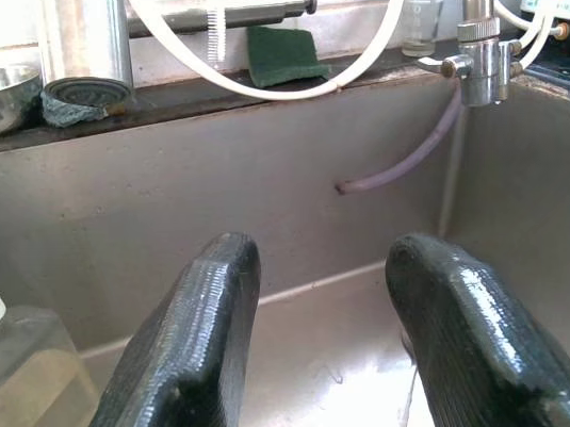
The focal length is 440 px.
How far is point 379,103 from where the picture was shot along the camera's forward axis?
15.04 inches

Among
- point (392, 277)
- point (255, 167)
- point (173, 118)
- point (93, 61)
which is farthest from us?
point (255, 167)

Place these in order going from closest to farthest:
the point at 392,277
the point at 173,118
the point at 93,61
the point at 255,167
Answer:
the point at 392,277
the point at 93,61
the point at 173,118
the point at 255,167

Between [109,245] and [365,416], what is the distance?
0.847 feet

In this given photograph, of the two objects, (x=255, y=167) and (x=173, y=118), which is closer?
(x=173, y=118)

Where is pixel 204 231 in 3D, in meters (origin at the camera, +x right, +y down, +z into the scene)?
(-0.073, 0.016, 0.385)

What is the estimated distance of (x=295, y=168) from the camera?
0.387 metres

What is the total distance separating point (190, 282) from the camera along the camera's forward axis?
2.76 inches

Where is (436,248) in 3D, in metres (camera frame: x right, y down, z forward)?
(0.029, 0.007, 0.081)

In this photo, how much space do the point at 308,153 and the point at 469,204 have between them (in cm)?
18.5

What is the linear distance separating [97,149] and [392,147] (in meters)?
0.261

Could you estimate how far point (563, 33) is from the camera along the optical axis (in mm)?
371

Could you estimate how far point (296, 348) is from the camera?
0.408 m

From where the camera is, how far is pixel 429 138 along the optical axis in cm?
41.6

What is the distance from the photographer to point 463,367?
63 mm

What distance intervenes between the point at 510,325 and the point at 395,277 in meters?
0.038

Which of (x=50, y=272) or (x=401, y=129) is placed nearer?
(x=50, y=272)

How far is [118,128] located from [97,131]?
15 mm

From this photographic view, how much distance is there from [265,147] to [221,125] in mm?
45

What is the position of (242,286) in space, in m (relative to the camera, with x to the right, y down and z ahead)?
(-0.007, 0.013, 0.074)

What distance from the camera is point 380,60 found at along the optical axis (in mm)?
399

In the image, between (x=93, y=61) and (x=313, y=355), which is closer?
(x=93, y=61)

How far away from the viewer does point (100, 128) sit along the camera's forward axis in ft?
1.030
